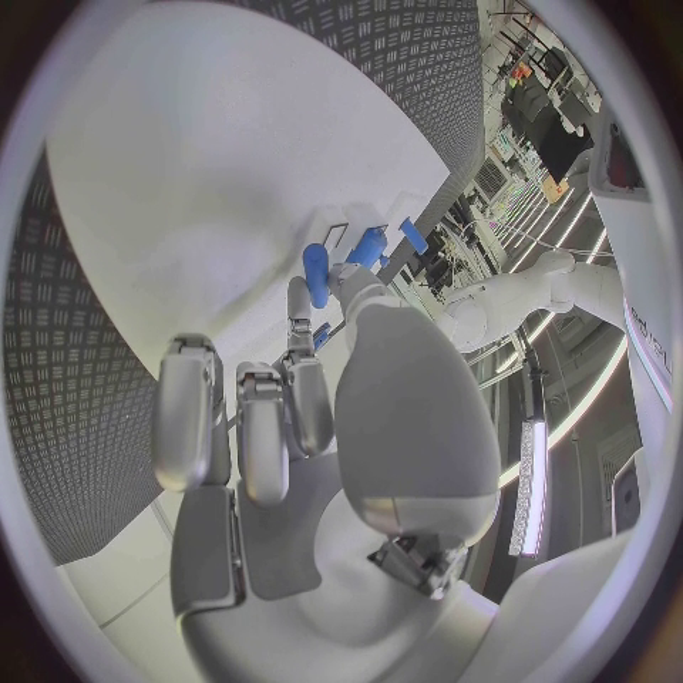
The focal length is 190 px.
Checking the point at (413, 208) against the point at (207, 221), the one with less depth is the point at (207, 221).
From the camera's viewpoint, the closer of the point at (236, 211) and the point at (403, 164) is the point at (236, 211).
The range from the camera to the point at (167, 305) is 67mm.
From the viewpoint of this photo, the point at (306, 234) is 117mm away.
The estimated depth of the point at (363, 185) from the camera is 119mm.
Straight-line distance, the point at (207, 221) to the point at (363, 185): 105mm.
